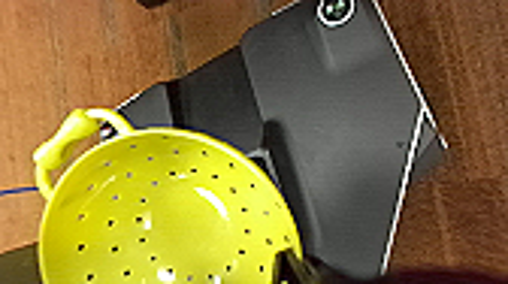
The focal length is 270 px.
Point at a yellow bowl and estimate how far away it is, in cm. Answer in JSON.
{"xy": [158, 222], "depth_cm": 15.8}
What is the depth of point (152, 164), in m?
0.154
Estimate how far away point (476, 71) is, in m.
0.578
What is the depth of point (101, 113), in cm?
19.9
